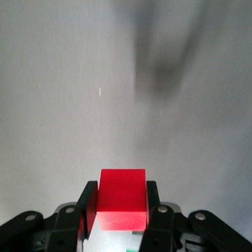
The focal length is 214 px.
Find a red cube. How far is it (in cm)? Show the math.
Location: (122, 198)
Edges: (121, 230), (122, 169)
Size in the image = sqrt((122 - 121)**2 + (230 - 169)**2) = 61 px
Actual size ~ 4.5 cm
Distance = focal length * actual size / size in the image = 214 * 4.5 / 61 = 15.8 cm
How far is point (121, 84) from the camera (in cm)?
21.3
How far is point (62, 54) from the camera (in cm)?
19.8
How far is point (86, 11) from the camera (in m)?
0.171
